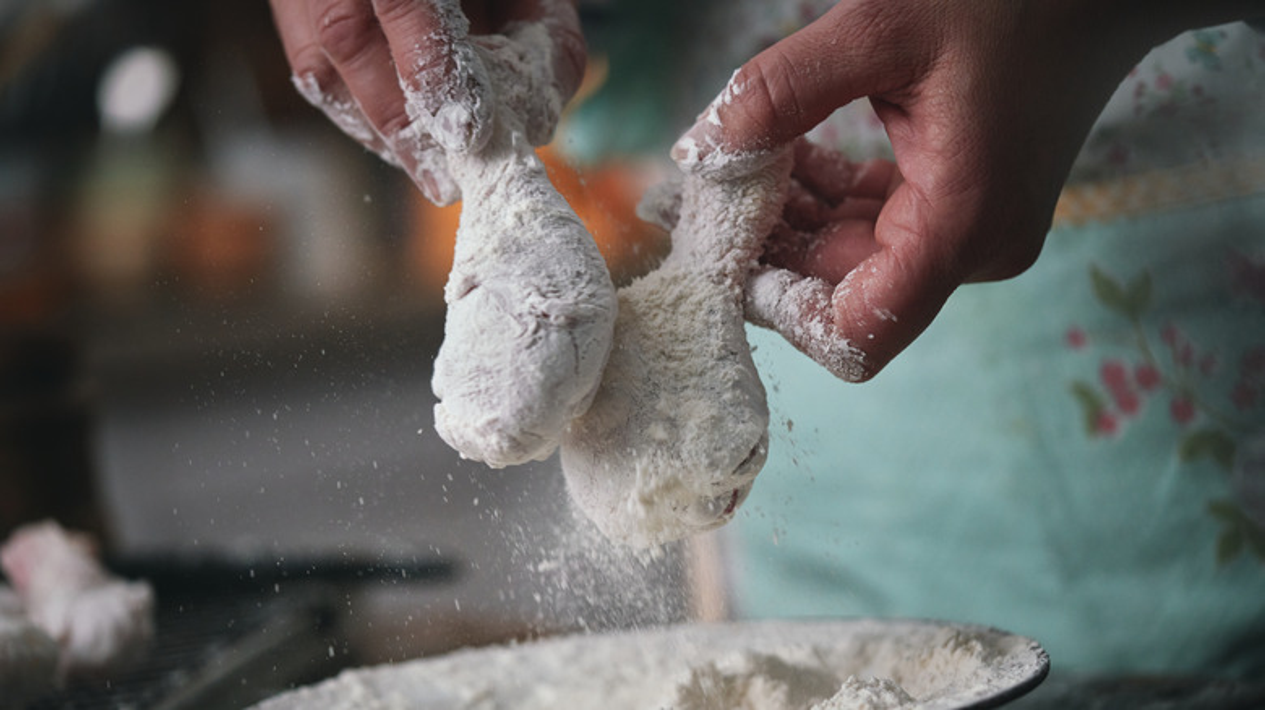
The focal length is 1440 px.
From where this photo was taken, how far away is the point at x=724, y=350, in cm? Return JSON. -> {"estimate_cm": 43.2}
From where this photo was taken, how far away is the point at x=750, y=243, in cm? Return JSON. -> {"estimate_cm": 44.9}
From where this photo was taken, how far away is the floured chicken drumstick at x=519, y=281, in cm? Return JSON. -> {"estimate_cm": 40.9}
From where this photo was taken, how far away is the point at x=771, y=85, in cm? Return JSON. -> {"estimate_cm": 41.3}
